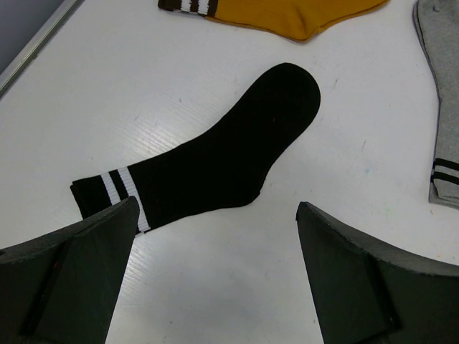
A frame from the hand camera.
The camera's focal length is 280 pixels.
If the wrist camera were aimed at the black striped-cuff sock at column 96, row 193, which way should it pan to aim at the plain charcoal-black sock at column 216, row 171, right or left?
Right

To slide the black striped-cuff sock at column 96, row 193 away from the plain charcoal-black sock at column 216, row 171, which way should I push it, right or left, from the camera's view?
Left

